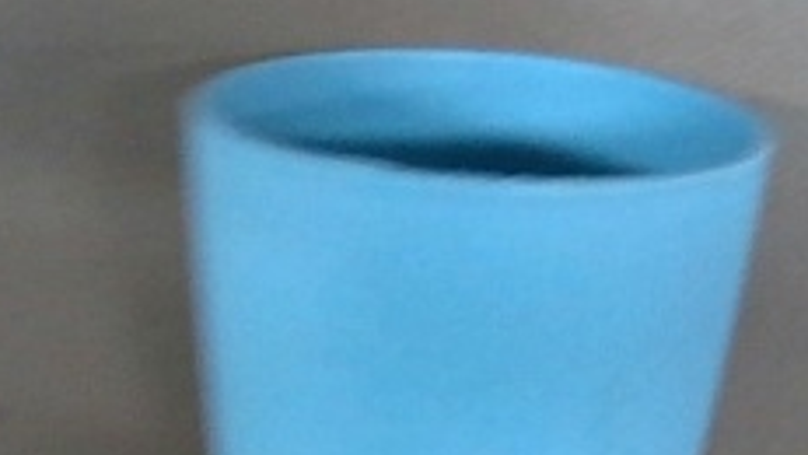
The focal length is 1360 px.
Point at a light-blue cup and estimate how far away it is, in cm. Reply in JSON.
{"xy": [466, 260], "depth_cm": 16.1}
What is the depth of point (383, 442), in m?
0.172
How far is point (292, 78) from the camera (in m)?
0.209
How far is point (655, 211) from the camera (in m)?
0.165
